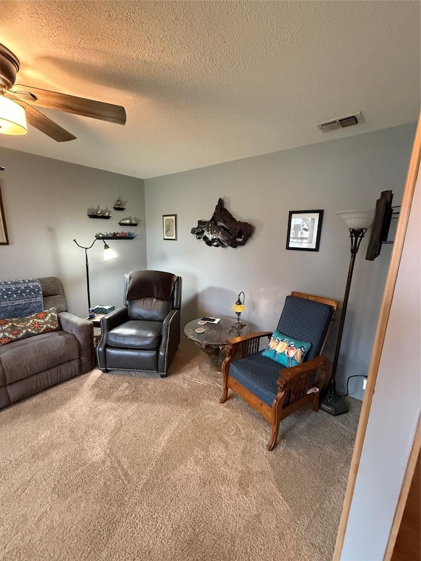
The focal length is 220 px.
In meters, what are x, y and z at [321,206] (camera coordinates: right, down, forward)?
(1.11, -0.74, 2.24)

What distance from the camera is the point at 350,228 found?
184cm

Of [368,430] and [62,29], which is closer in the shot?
[368,430]

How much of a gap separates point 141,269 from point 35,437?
8.90 ft

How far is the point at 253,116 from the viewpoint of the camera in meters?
1.73

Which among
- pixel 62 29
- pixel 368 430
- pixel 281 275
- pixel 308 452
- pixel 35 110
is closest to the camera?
pixel 368 430

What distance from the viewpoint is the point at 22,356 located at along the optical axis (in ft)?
6.59

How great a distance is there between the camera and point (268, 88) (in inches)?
55.2

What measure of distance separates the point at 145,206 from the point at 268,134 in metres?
2.47

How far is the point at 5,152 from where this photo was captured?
8.02 feet

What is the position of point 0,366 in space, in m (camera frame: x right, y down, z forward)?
(-1.78, 0.73, 1.89)

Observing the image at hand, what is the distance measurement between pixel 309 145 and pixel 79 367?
333cm

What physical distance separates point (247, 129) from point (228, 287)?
181 centimetres

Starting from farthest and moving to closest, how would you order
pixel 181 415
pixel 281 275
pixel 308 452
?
pixel 281 275
pixel 181 415
pixel 308 452

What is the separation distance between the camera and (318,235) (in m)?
2.27

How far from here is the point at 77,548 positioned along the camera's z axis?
1108 millimetres

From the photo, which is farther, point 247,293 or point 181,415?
point 247,293

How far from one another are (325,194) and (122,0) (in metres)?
2.00

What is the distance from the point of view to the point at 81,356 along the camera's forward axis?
2.43m

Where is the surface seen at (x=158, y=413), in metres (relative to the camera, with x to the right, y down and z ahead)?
(-0.46, 1.17, 1.96)

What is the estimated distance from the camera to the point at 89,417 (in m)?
1.89

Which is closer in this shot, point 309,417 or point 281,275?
point 309,417

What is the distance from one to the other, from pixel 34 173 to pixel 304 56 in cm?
303
